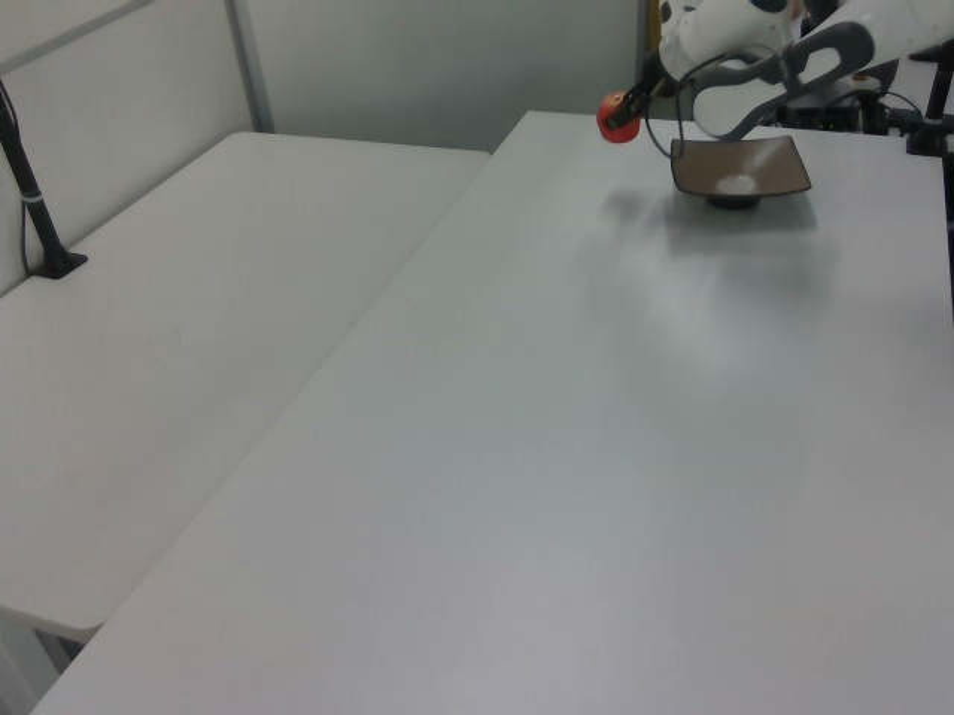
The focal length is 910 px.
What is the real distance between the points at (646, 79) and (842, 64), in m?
0.351
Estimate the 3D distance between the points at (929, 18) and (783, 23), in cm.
22.5
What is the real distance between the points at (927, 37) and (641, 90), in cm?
44.1
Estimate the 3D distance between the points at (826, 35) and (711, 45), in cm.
20.2
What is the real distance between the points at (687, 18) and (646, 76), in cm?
11.0
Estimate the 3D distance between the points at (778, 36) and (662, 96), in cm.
21.0
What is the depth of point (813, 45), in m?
1.077
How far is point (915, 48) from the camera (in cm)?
104.9
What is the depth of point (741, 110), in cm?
117.3
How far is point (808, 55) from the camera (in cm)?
108.5
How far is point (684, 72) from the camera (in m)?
1.299
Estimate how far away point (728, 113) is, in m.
1.183
